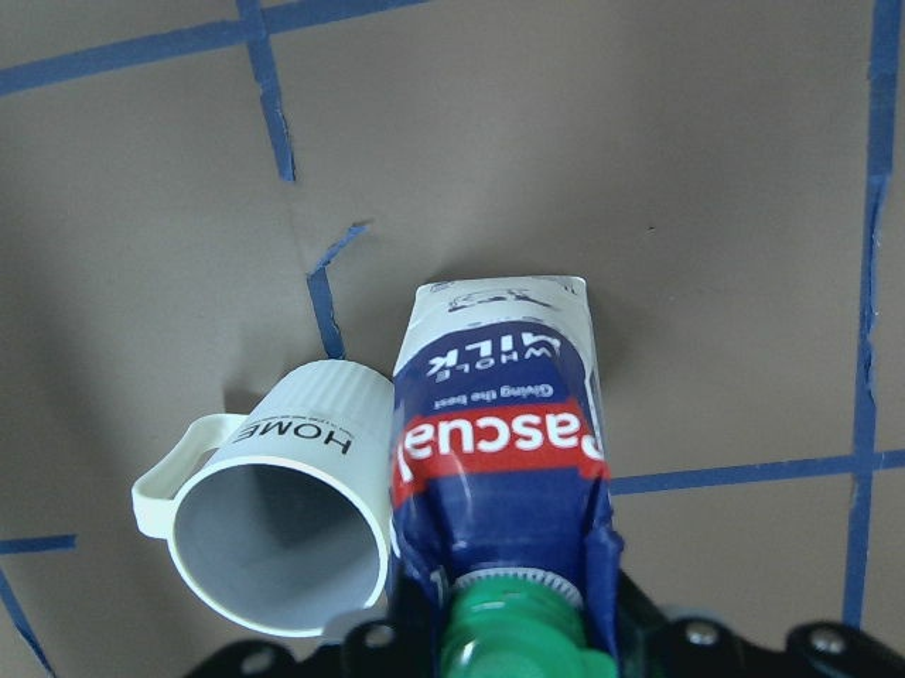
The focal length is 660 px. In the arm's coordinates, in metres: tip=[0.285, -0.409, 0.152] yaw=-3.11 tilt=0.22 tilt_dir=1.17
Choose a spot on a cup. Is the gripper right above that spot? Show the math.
Cup: at (269, 500)
Going straight down, the gripper lands at: (511, 359)
Offset right in the image ≈ -0.111 m
Offset up in the image ≈ -0.060 m
Image right, in the arm's axes = (cos(yaw), sin(yaw)) = (cos(-3.11), sin(-3.11)) = (-1.000, -0.032)
Image up, in the arm's axes = (-sin(yaw), cos(yaw)) = (0.032, -1.000)
Move = offset right * image right + offset up * image up = -0.111 * (-1.000, -0.032) + (-0.060) * (0.032, -1.000) = (0.109, 0.064) m
New position = tip + move = (0.285, -0.409) + (0.109, 0.064) = (0.394, -0.345) m
Distance to move = sqrt(0.109^2 + 0.064^2) = 0.126 m
Lined up (within 0.02 m)? 0.126 >= 0.02, so no
